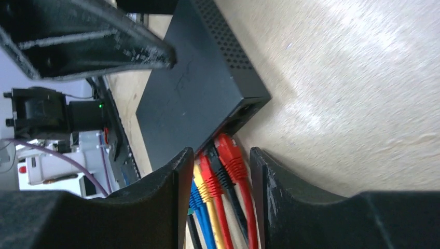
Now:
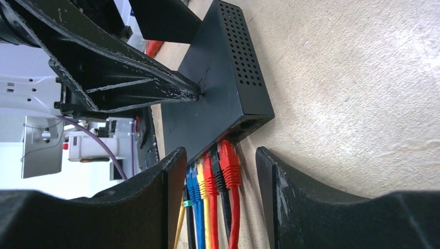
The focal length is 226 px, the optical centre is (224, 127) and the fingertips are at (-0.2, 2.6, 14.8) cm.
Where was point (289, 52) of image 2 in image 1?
[272, 55]
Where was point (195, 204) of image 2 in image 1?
[197, 210]
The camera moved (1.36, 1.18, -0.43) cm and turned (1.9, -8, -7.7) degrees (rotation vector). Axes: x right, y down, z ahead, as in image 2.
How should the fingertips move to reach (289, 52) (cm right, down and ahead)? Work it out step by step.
In image 1: (272, 55)
Lens distortion: small
Corrected for the turn = (272, 55) rotated by (-1.9, 8, 7.7) degrees = (315, 70)
Parallax in x = 315 − 289 = 26 px
Pixels from centre = 315 − 224 = 91 px
Depth = (focal length × move right − pixels from centre × move ahead) ÷ parallax = (226 × 1.36 − 91 × (-0.43)) ÷ 26 = (307.36 − (-39.13)) ÷ 26 = 346.49 ÷ 26 = 13.3 cm
Right of the camera = (x − centre x) × depth ÷ focal length = (289 − 224) × 13.3 ÷ 226 = 3.8 cm
Down from the camera = (y − centre y) × depth ÷ focal length = (52 − 127) × 13.3 ÷ 226 = -4.4 cm
From the fingertips = (right, down, depth) − fingertips = (3.8, -4.4, 13.3) − (-0.2, 2.6, 14.8) = (4.0, -7.0, -1.5) cm
Would closing now pinch that exact spot? no
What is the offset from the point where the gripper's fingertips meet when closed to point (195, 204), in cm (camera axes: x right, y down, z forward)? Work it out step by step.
In image 1: (197, 210)
Lens distortion: too large to triangulate
Depth ≈ 20.5 cm
Right of the camera = (x − centre x) × depth ÷ focal length = (195 − 224) × 20.5 ÷ 226 = -2.6 cm
Down from the camera = (y − centre y) × depth ÷ focal length = (204 − 127) × 20.5 ÷ 226 = 7.0 cm
From the fingertips = (right, down, depth) − fingertips = (-2.6, 7.0, 20.5) − (-0.2, 2.6, 14.8) = (-2.4, 4.4, 5.7) cm
Would closing now pinch that exact spot? no
